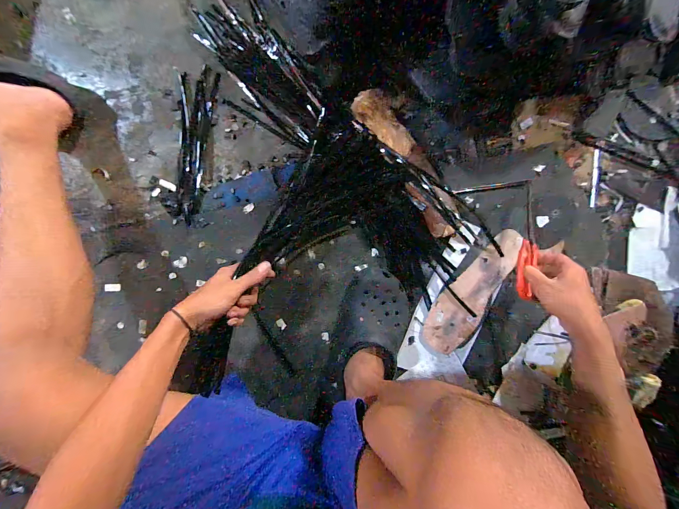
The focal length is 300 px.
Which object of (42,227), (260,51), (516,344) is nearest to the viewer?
(42,227)

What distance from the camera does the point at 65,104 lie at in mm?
438

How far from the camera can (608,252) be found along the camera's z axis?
57.7 cm

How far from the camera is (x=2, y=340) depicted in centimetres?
33.2

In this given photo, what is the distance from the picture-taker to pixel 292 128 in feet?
1.644

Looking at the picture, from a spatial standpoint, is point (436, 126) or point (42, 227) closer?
point (42, 227)

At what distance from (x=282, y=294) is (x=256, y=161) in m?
0.238

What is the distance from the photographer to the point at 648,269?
1.887 ft

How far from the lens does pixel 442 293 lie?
0.536 meters

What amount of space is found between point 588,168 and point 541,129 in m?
0.141

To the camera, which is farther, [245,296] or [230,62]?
[230,62]

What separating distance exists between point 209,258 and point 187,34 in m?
0.364

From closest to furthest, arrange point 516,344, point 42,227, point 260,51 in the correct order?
point 42,227, point 260,51, point 516,344

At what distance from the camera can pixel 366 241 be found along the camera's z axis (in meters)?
0.532

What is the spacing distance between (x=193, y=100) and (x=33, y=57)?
0.239 m

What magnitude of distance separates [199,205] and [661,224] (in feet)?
2.793

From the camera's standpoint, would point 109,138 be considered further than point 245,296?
Yes

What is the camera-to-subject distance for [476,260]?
1.733 feet

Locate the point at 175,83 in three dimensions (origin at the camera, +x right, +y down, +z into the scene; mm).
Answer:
(-269, -280, 484)

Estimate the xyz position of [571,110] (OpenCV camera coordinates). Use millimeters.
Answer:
(406, -252, 517)

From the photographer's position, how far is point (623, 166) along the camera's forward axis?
0.568 meters

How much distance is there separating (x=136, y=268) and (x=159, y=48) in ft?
1.198

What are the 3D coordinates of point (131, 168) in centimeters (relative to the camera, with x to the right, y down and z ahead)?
(-35.2, -14.5, 50.0)
